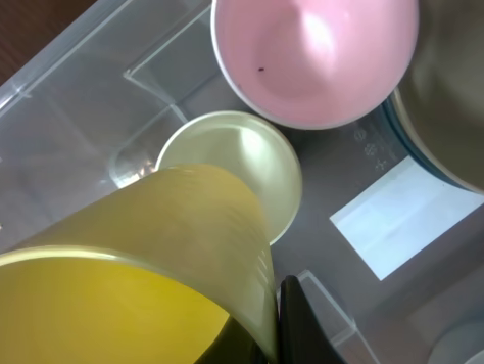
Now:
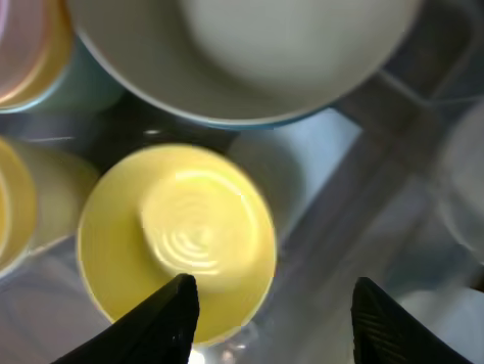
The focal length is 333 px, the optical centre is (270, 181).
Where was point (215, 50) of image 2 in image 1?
[414, 85]
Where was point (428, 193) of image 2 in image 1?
out of view
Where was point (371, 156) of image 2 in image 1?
out of view
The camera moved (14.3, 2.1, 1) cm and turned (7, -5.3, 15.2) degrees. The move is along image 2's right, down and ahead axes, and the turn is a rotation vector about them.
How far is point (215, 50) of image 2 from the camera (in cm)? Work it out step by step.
In image 1: (414, 85)
Lens distortion: small
Corrected for the turn = (414, 85) rotated by (-7, 5.3, -15.2) degrees = (420, 86)
Shift in x = 420 − 215 = 205 px
Pixels from centre = 420 − 270 = 150 px
Depth = (focal length × move right − pixels from centre × move ahead) ÷ shift = (333 × 14.3 − 150 × 1) ÷ 205 = (4761.9 − 150) ÷ 205 = 4611.9 ÷ 205 = 22.5 cm
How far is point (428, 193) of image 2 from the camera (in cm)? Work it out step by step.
In image 1: out of view, so can't triangulate
Depth ≈ 24.4 cm
